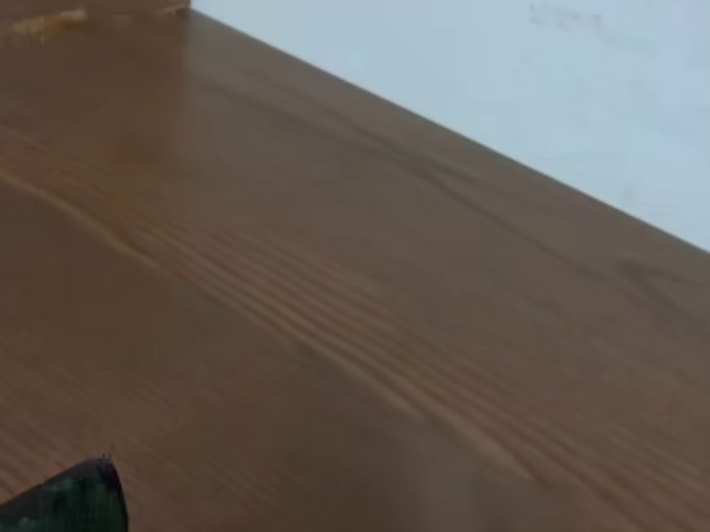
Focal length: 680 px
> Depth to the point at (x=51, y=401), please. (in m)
0.307
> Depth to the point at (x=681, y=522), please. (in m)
0.317
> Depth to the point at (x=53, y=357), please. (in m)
0.326
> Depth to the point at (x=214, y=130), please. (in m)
0.535
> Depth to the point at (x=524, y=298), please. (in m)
0.445
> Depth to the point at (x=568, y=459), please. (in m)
0.337
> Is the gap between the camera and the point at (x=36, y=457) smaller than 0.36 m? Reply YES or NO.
YES
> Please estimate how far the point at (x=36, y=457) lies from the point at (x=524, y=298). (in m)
0.291
